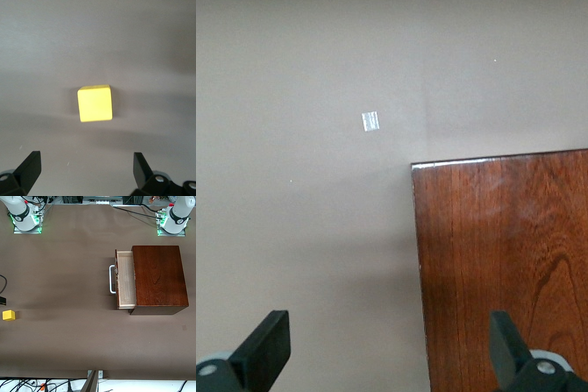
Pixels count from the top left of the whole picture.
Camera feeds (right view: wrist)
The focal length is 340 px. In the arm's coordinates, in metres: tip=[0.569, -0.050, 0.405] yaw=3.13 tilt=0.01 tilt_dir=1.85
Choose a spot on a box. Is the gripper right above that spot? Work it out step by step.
Box: pixel (532, 267)
Where the gripper would land: (404, 203)
Gap right in the picture ≈ 0.143 m
Gap up in the picture ≈ -0.045 m
Picture right, in the arm's axes = (cos(yaw), sin(yaw)) = (cos(3.13), sin(3.13)) = (-1.000, 0.012)
Picture up, in the arm's axes = (-sin(yaw), cos(yaw)) = (-0.012, -1.000)
Move = gap right * picture right + gap up * picture up = 0.143 * (-1.000, 0.012) + (-0.045) * (-0.012, -1.000) = (-0.142, 0.047) m
Goal = tip + move = (0.569, -0.050) + (-0.142, 0.047) = (0.427, -0.003) m
Length of the move = sqrt((-0.142)^2 + 0.047^2) = 0.150 m
Lined up (within 0.02 m)? 0.150 >= 0.02, so no
